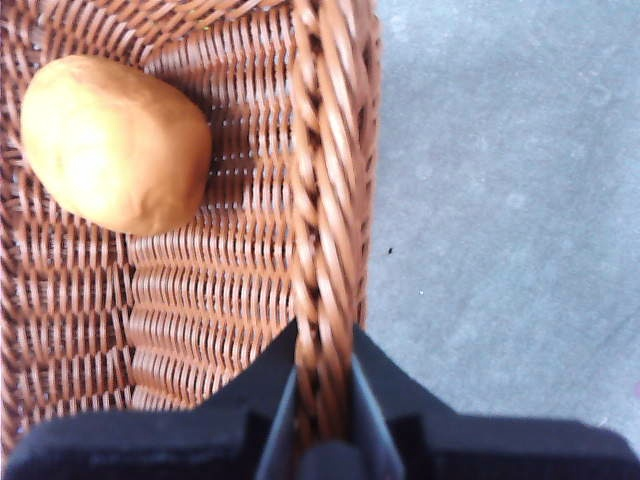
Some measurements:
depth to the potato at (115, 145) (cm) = 14.4
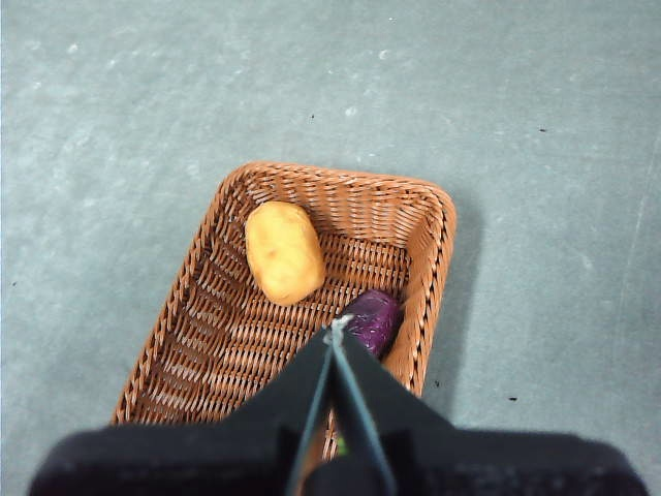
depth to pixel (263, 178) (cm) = 38.8
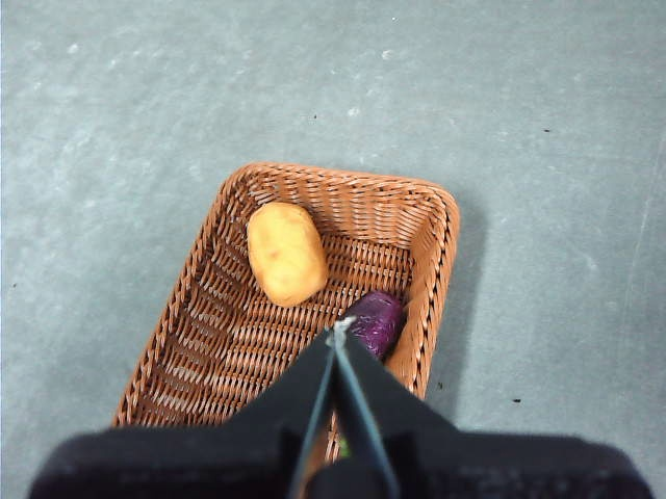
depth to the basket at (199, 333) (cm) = 35.6
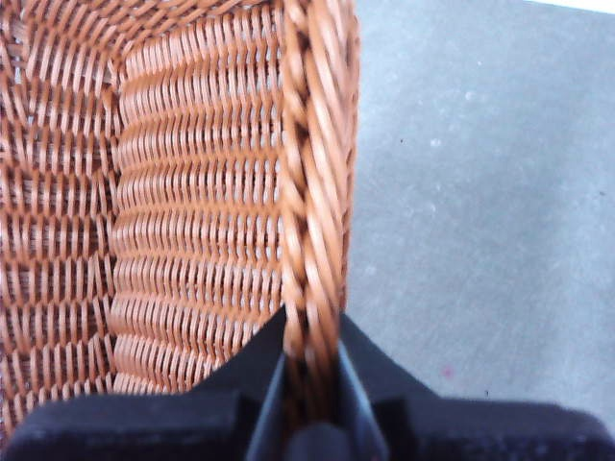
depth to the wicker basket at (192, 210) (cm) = 19.1
